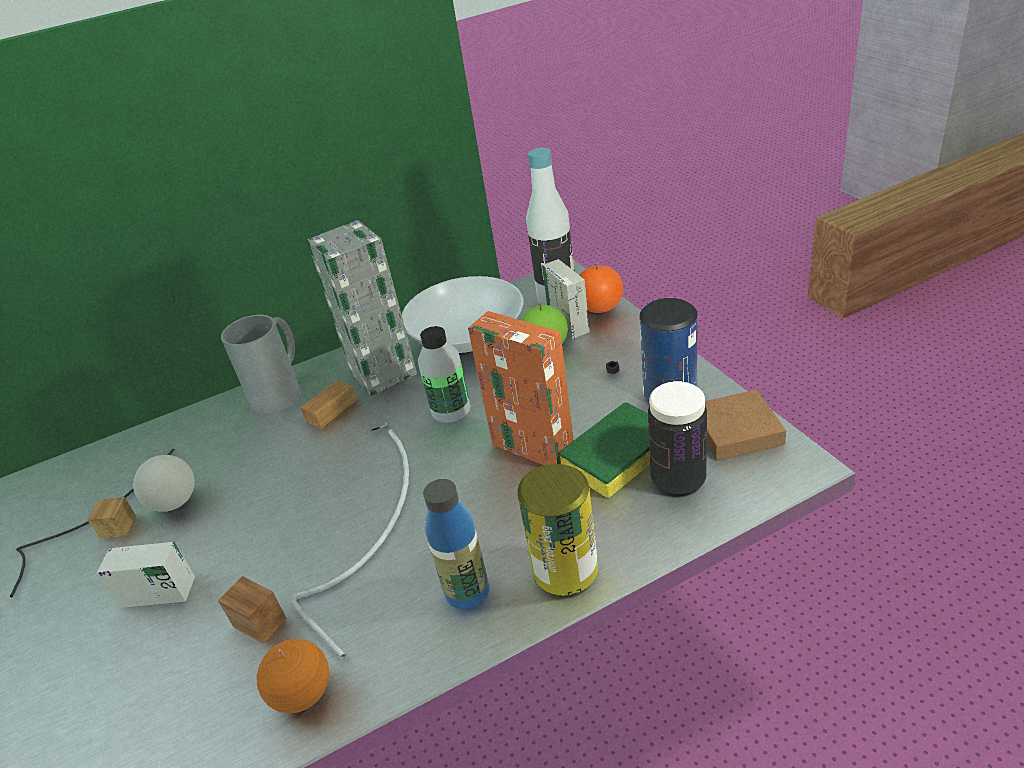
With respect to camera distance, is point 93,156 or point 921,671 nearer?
point 93,156

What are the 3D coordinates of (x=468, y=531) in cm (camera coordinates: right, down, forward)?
(-4.0, 13.5, 73.5)

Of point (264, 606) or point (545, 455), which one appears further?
point (545, 455)

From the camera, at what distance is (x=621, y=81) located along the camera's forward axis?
156.18 inches

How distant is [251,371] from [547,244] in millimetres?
435

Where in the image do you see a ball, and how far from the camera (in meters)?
(163, 483), 0.919 meters

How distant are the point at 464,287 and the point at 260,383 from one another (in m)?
0.336

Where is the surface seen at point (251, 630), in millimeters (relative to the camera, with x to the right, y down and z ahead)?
(-254, 241, 784)

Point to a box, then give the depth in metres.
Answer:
(363, 305), 1.011 metres

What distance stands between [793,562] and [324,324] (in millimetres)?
1036

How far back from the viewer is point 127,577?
0.820 metres

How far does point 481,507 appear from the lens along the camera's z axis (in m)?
0.894

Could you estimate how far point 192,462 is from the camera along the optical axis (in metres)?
1.026

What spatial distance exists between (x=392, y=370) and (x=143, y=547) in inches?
15.06

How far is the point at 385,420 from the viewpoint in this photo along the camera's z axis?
1.039 metres

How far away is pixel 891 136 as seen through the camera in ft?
8.136

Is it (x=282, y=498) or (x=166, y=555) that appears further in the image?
(x=282, y=498)

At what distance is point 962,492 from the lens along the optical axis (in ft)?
5.466

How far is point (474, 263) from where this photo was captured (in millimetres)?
1653
